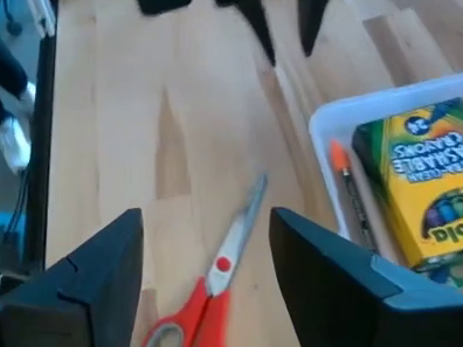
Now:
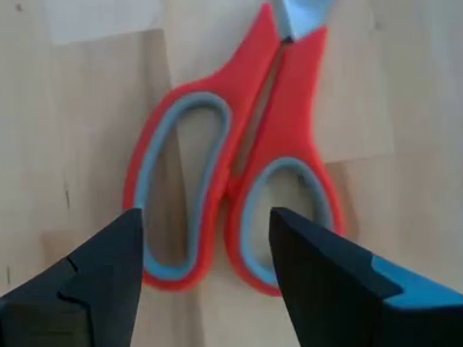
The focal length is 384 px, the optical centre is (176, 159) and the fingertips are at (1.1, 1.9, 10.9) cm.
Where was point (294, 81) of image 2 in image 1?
[213, 316]
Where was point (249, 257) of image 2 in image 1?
out of view
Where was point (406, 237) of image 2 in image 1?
out of view
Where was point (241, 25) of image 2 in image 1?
[191, 288]
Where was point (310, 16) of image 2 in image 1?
[221, 284]
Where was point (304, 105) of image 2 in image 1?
[219, 329]
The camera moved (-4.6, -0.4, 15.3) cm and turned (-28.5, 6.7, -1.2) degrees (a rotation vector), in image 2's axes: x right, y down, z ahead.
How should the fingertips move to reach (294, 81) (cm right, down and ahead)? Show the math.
Same point in image 1: (213, 316)
Lens distortion: small
Without the rotation = (213, 316) rotated by (28.5, -6.7, 1.2) degrees = (165, 117)
Parallax in x = 165 - 294 = -129 px
Pixels from centre = 165 - 176 = -11 px
Depth = (focal length * move right - pixels from centre * move ahead) / parallax = (384 * (-4.6) - (-11) * 15.3) / (-129) = (-1766.4 - (-168.3)) / (-129) = -1598.1 / (-129) = 12.4 cm
Right of the camera = (x - centre x) * depth / focal length = (294 - 176) * 12.4 / 384 = 3.8 cm
Down from the camera = (y - centre y) * depth / focal length = (81 - 159) * 12.4 / 384 = -2.5 cm
Offset = (right, down, depth) - fingertips = (3.8, -2.5, 12.4) - (1.1, 1.9, 10.9) = (2.7, -4.4, 1.5) cm
Between the fingers? no
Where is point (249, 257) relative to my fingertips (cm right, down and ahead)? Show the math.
Same point in image 1: out of view, so can't triangulate
Depth ≈ 12.8 cm
Right of the camera = (x - centre x) * depth / focal length = (249 - 176) * 12.8 / 384 = 2.4 cm
Down from the camera = (y - centre y) * depth / focal length = (257 - 159) * 12.8 / 384 = 3.3 cm
Offset = (right, down, depth) - fingertips = (2.4, 3.3, 12.8) - (1.1, 1.9, 10.9) = (1.3, 1.4, 1.9) cm
Between the fingers? no
